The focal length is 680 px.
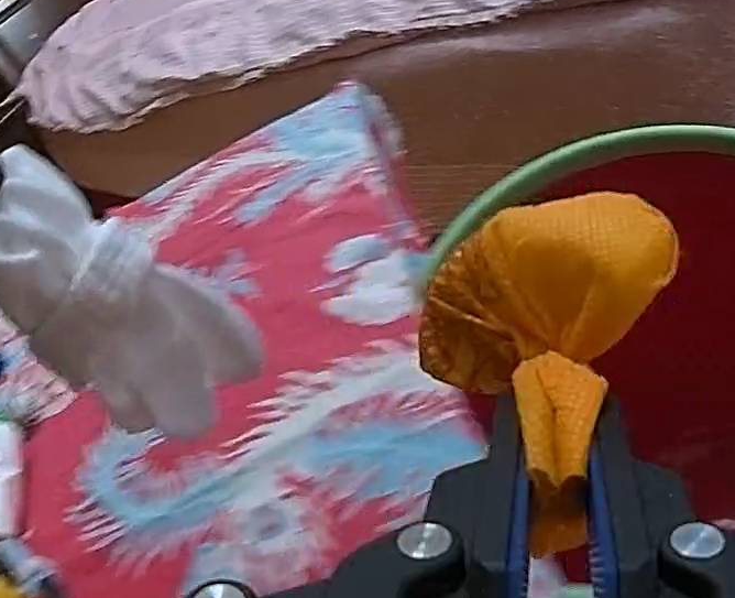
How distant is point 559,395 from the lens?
0.359 feet

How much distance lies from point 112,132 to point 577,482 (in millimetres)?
1512

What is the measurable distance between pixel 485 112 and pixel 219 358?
66.0 cm

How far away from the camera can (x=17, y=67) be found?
72.61 inches

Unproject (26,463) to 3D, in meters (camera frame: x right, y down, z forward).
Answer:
(-0.198, 0.093, 0.342)

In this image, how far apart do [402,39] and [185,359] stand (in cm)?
72.2

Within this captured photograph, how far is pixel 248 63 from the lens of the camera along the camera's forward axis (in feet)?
3.339

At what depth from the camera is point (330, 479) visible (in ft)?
0.770

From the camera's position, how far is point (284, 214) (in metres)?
0.388

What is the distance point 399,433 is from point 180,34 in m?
1.224

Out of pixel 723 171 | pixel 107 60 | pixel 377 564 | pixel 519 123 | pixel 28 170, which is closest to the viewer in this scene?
pixel 377 564

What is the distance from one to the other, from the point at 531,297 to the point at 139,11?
180.8 centimetres

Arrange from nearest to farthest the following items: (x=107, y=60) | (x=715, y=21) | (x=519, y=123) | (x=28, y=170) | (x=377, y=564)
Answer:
1. (x=377, y=564)
2. (x=28, y=170)
3. (x=715, y=21)
4. (x=519, y=123)
5. (x=107, y=60)

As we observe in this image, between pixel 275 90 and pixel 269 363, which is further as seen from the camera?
pixel 275 90

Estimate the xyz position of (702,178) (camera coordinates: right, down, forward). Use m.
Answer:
(0.166, -0.060, 0.305)

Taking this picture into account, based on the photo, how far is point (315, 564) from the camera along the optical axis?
0.213m

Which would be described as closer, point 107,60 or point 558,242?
point 558,242

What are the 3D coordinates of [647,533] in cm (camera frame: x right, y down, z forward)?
(3.4, 3.1, 7.8)

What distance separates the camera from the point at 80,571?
0.865 feet

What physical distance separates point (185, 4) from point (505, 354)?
4.776 feet

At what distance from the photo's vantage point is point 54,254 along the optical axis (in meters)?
0.155

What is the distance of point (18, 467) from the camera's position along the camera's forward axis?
322mm

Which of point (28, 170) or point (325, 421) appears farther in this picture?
point (325, 421)
